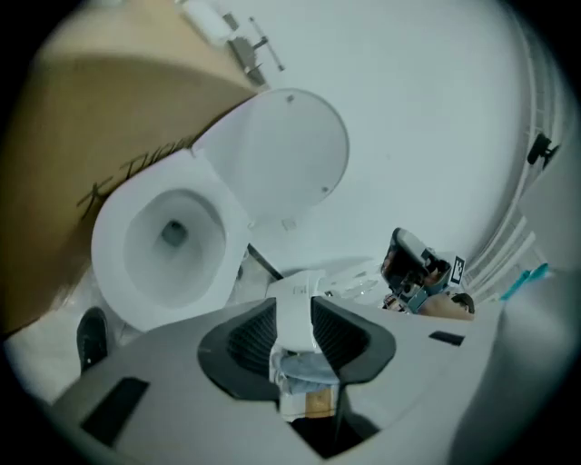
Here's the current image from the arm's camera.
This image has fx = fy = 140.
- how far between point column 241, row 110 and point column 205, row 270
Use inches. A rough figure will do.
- Somewhere around 19 inches.
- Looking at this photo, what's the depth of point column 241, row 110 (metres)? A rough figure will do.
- 0.27 metres or so.
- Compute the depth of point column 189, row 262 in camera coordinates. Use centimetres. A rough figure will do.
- About 41 centimetres from the camera.
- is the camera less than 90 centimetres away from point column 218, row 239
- Yes
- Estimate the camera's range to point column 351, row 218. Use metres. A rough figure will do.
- That's 0.77 metres.
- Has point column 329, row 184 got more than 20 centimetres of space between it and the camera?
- Yes
